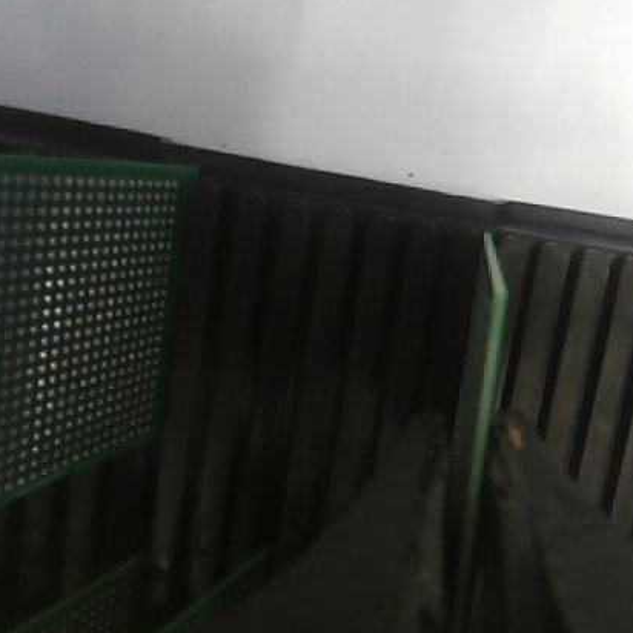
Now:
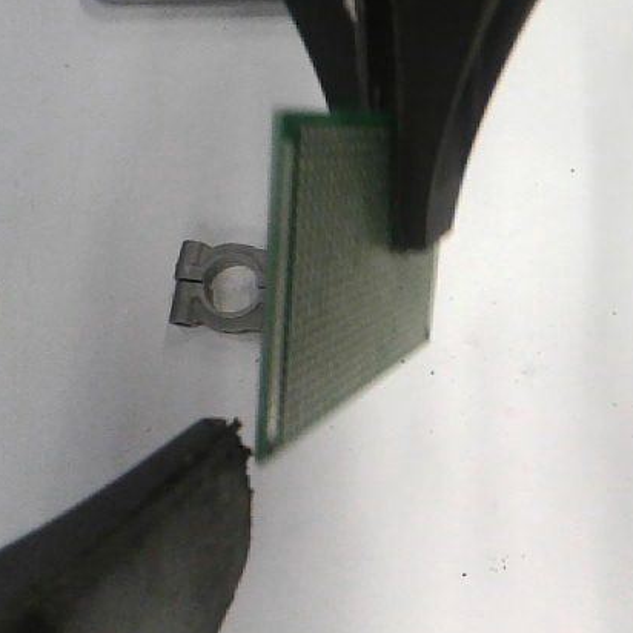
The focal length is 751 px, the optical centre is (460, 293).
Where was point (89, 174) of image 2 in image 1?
out of view
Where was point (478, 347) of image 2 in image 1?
out of view
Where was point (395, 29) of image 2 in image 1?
moved
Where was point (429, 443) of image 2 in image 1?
out of view
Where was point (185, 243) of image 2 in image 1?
out of view
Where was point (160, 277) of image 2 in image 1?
out of view
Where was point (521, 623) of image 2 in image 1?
out of view
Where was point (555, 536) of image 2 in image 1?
out of view
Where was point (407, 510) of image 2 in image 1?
out of view
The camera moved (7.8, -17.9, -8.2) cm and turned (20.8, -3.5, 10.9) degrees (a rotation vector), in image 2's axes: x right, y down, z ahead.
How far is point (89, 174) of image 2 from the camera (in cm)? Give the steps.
Match in image 1: out of view, so can't triangulate
Depth ≈ 36.1 cm
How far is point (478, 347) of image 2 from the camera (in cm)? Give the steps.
Match in image 1: out of view, so can't triangulate
Depth ≈ 33.4 cm
